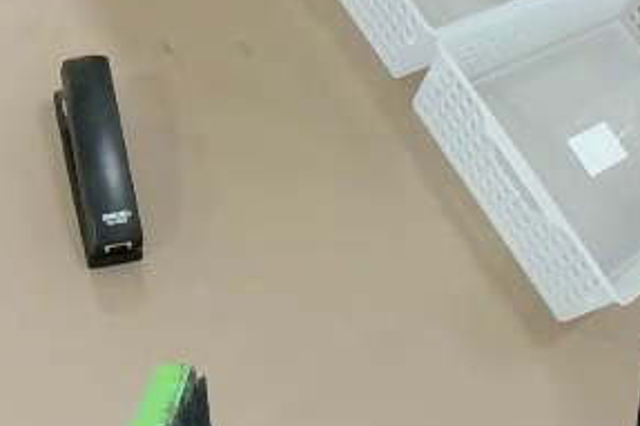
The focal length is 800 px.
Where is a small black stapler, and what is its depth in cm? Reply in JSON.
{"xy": [90, 126], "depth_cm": 42.6}
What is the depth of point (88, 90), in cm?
43.3
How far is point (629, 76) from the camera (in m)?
0.701
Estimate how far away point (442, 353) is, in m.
0.497
